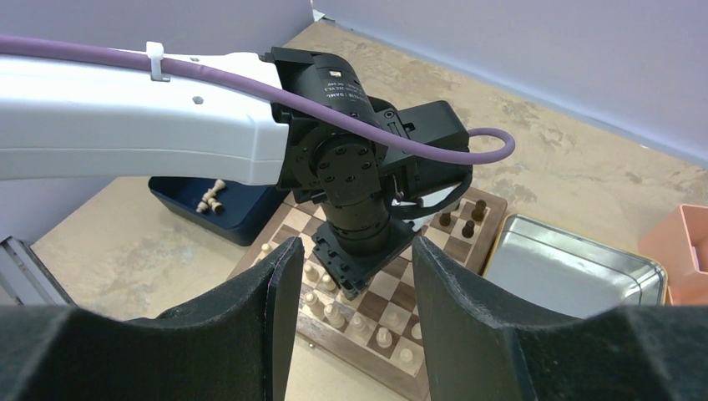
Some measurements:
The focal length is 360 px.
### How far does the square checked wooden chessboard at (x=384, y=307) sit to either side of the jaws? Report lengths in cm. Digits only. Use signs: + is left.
-3.0

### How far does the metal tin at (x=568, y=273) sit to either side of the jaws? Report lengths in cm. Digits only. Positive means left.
-27.1

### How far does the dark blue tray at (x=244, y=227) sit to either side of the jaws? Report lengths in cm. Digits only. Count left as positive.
15.8

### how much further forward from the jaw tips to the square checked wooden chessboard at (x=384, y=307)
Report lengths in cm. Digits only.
9.8

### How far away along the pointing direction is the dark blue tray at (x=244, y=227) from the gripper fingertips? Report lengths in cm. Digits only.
20.6

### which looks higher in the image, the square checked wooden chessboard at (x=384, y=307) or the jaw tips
the jaw tips

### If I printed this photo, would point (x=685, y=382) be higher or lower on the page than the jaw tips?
lower

